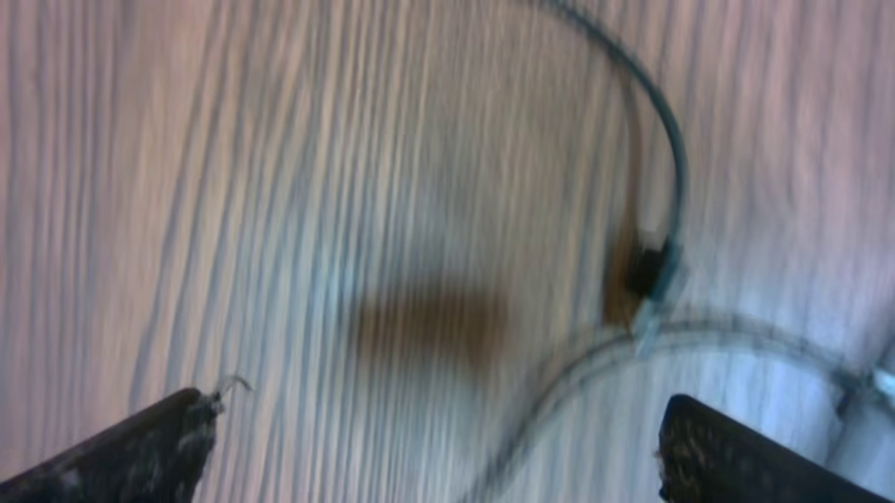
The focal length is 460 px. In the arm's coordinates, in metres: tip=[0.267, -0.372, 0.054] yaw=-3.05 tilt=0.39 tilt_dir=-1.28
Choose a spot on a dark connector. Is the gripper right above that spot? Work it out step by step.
Dark connector: pixel (650, 268)
Where the gripper would land: (458, 347)
Gap right in the image ≈ 0.061 m
Gap up in the image ≈ 0.027 m
Image right, in the arm's axes = (cos(yaw), sin(yaw)) = (cos(-3.05), sin(-3.05)) = (-0.996, -0.091)
Image up, in the arm's axes = (-sin(yaw), cos(yaw)) = (0.091, -0.996)
Move = gap right × image right + gap up × image up = 0.061 × (-0.996, -0.091) + 0.027 × (0.091, -0.996) = (-0.058, -0.032) m
Target = tip + move = (0.267, -0.372) + (-0.058, -0.032) = (0.209, -0.404) m
Distance to move = √((-0.058)² + (-0.032)²) = 0.066 m
Lined up (within 0.02 m)? 0.066 ≥ 0.02, so no
